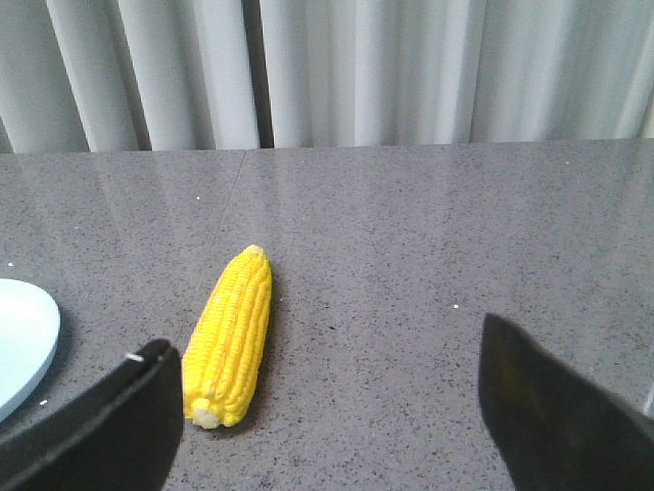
What's the depth to the point at (120, 46)? Use a full sentence.
From the viewpoint of this photo, the point at (120, 46) is 0.665 m away.
Checking: how far is the point at (81, 170) from my camera right now? Use a full sentence.
In this image, the depth of the point at (81, 170) is roughly 0.672 m.
Depth-wise, which is further back, the point at (393, 377) or the point at (68, 425)? Use a full sentence.
Checking the point at (393, 377) against the point at (68, 425), the farther from the camera turns out to be the point at (393, 377).
